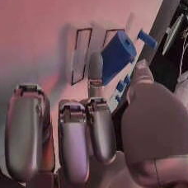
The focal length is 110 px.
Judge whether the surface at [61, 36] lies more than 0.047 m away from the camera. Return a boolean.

true

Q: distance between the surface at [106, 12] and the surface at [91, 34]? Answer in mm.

38 mm

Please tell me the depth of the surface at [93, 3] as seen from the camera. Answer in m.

0.098 m

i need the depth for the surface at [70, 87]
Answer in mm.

149 mm

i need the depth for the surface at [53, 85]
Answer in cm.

12.4 cm

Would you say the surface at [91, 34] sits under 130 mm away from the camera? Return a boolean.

true

